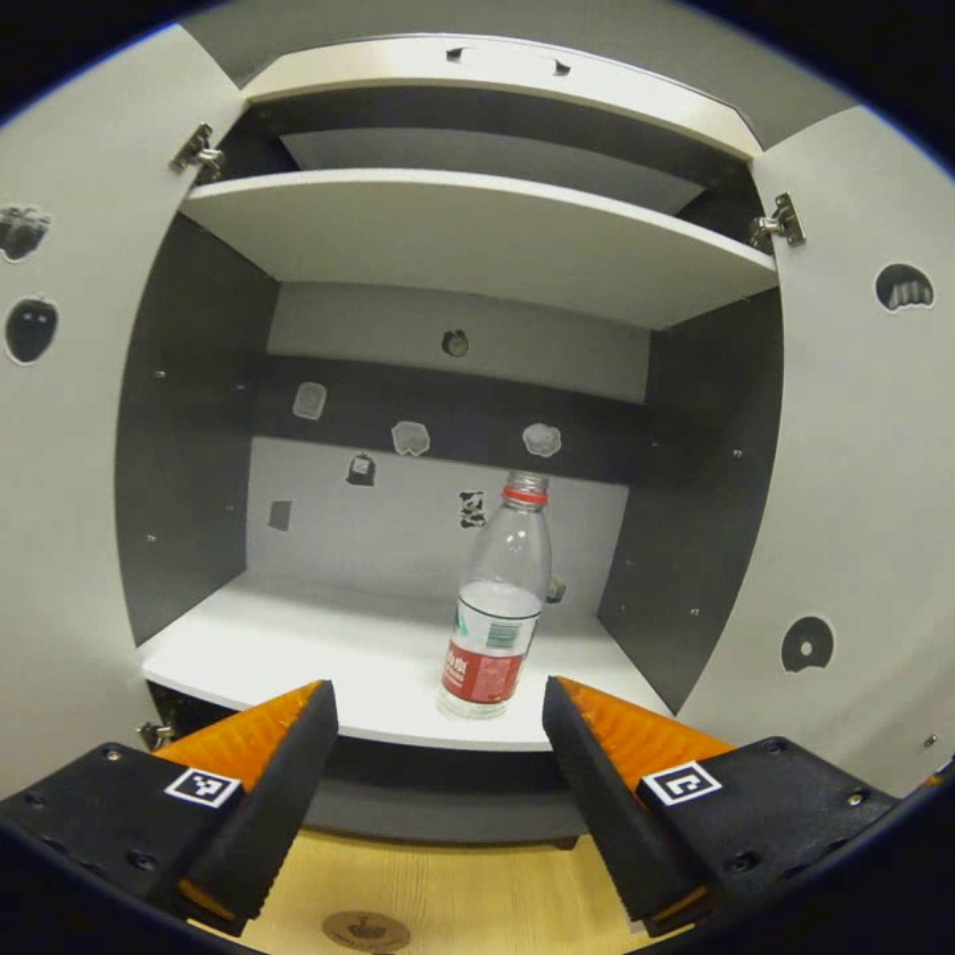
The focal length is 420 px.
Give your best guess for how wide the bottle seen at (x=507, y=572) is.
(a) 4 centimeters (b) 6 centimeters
b

